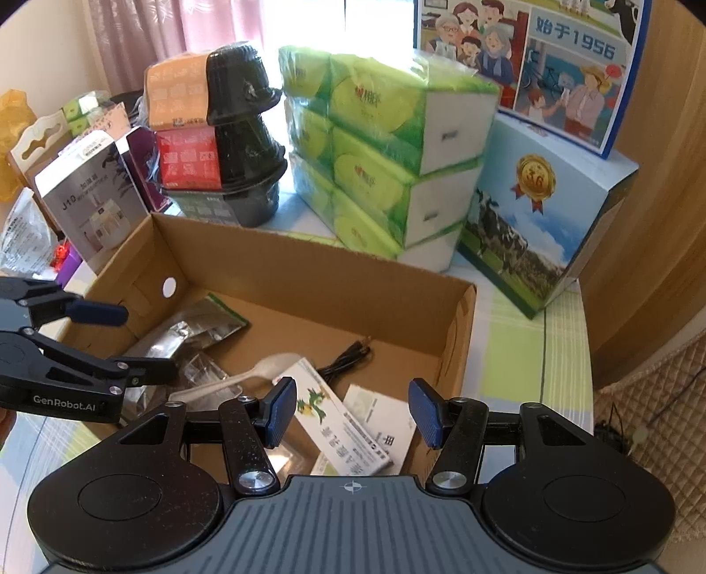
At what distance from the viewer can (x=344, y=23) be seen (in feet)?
3.219

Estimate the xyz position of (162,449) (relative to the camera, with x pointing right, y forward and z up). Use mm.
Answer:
(-43, 60, -32)

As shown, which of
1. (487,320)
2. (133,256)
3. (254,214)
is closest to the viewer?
(133,256)

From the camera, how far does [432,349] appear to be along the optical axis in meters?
0.333

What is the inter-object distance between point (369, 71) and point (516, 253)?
0.804 feet

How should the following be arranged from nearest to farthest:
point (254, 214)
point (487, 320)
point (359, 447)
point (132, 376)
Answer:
point (132, 376), point (359, 447), point (487, 320), point (254, 214)

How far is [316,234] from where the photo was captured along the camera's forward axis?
0.456m

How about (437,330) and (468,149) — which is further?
(437,330)

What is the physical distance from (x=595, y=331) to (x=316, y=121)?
710mm

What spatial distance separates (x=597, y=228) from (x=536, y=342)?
156 millimetres

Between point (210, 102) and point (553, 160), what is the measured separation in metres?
0.359

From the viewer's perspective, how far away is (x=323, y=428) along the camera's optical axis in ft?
0.846

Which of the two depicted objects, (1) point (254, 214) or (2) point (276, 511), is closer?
(2) point (276, 511)

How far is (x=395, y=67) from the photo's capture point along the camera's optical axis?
0.203 metres

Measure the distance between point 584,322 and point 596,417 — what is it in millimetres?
411

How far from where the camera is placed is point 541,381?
0.322 metres

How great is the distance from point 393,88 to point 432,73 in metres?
0.033

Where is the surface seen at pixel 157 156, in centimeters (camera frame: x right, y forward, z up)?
(-28.6, 38.5, 21.8)

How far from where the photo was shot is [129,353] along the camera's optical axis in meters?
0.290

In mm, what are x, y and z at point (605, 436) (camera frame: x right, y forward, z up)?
(563, 534, -292)

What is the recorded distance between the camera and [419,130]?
0.702 ft

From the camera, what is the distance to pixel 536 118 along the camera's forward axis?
0.821 ft

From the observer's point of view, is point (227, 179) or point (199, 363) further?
point (227, 179)
